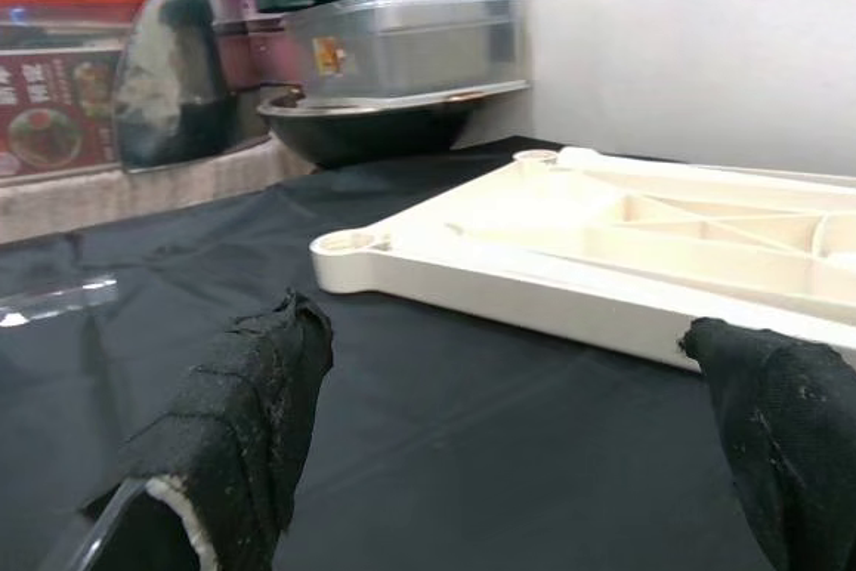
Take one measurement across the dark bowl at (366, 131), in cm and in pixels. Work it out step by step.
Actual size ≈ 28.2 cm
Edges: (270, 129), (458, 134)
Size in pixels = √((458 - 270)² + (134 - 129)²) = 188 px
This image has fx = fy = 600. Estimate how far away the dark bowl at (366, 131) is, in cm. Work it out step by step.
Depth = focal length · actual size / size in pixels = 600 · 28.2 / 188 = 90.0 cm
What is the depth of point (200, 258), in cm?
56.7
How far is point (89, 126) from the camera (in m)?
0.953
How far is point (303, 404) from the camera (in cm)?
8.9
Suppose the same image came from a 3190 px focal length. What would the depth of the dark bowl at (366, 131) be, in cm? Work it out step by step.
Depth = focal length · actual size / size in pixels = 3190 · 28.2 / 188 = 478.5 cm
